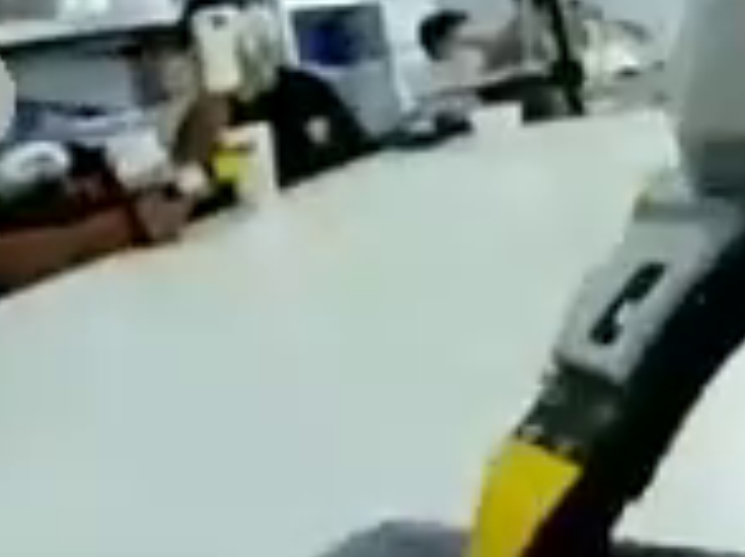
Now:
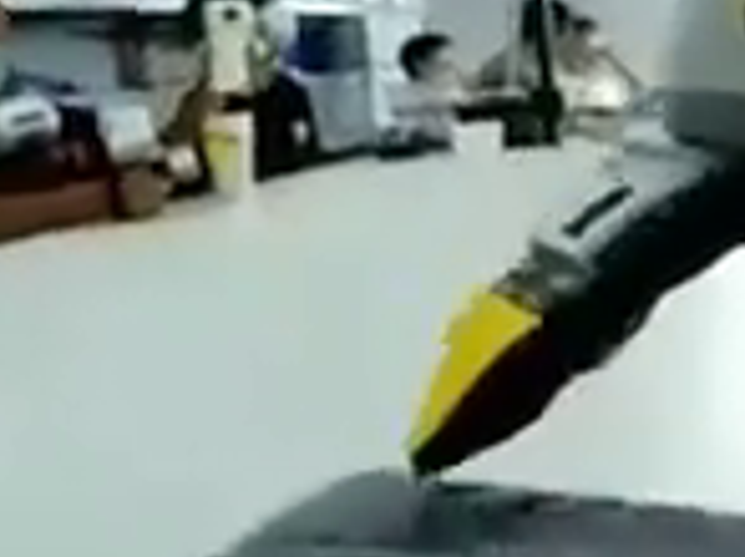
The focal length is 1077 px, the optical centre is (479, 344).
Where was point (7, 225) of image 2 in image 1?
[35, 263]
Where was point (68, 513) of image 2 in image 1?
out of view
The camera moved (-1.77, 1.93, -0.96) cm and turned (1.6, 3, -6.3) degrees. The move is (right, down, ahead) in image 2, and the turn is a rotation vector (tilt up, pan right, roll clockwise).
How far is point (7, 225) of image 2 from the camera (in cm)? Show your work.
Same point in image 1: (35, 263)
Lens distortion: too large to triangulate
Depth ~ 137.6 cm
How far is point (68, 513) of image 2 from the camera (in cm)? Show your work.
Same point in image 1: out of view, so can't triangulate
Depth ~ 38.1 cm
